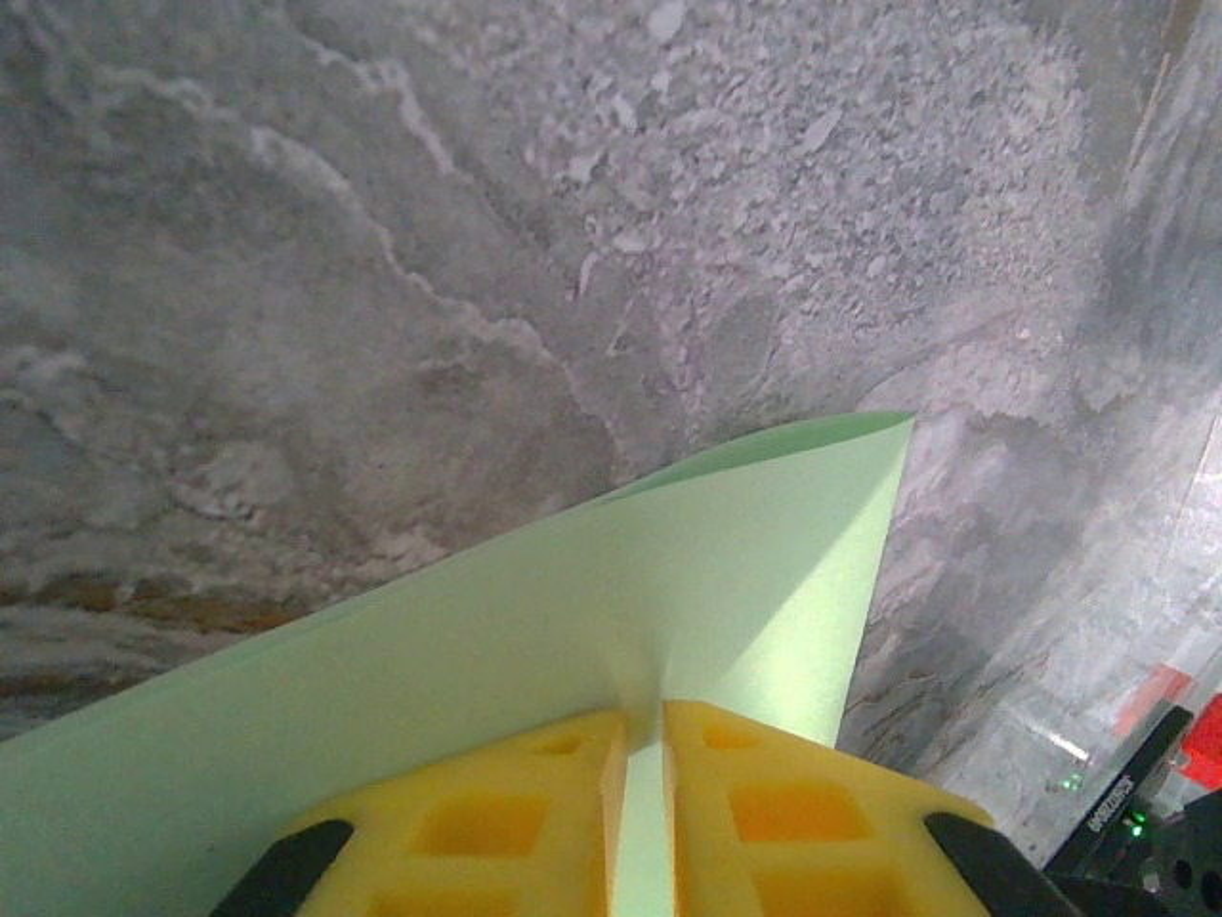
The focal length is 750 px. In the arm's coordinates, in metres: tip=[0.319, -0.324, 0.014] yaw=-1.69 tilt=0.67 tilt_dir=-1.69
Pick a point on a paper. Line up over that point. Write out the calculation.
Paper: at (575, 633)
Where the gripper would land: (630, 741)
Offset right in the picture ≈ -0.007 m
Offset up in the picture ≈ 0.020 m
Picture right, in the arm's axes = (cos(yaw), sin(yaw)) = (cos(-1.69), sin(-1.69)) = (-0.119, -0.993)
Picture up, in the arm's axes = (-sin(yaw), cos(yaw)) = (0.993, -0.119)
Move = offset right × picture right + offset up × picture up = -0.007 × (-0.119, -0.993) + 0.020 × (0.993, -0.119) = (0.021, 0.005) m
Target = tip + move = (0.319, -0.324) + (0.021, 0.005) = (0.340, -0.319) m
Length of the move = √(0.021² + 0.005²) = 0.022 m
Lined up to begin with (within 0.02 m)? 0.022 ≥ 0.02, so no
